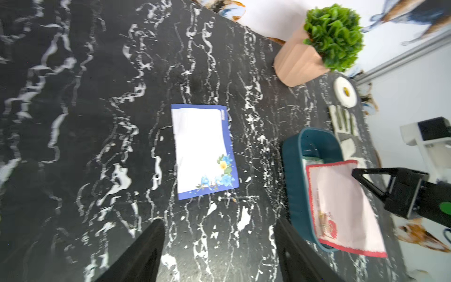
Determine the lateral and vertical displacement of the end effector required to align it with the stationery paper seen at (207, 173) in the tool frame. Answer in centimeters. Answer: left: 2.5, then down: 10.3
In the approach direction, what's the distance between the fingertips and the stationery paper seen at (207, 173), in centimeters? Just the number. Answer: 17.4
